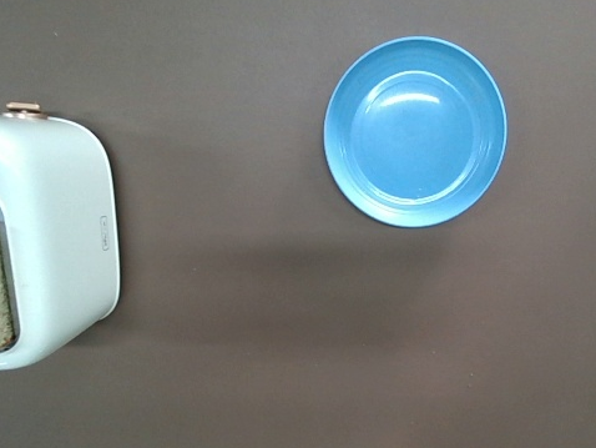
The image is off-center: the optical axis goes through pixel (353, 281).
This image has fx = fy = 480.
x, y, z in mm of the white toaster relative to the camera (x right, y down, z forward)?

(-270, -50, 438)

